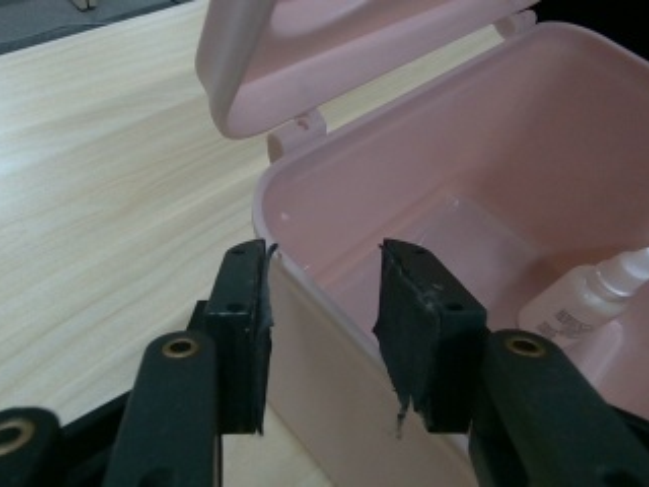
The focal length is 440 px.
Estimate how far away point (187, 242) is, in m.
0.266
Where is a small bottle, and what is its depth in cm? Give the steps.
Position in the image: (585, 299)
Opposite edges: (577, 269), (608, 321)
Size in pixels = sqrt((608 - 577)^2 + (321 - 269)^2) = 61 px
True size: about 2.9 cm
Distance from the camera = focal length * true size / size in pixels = 440 * 2.9 / 61 = 20.9 cm
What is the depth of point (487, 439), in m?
0.069
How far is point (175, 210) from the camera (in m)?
0.278
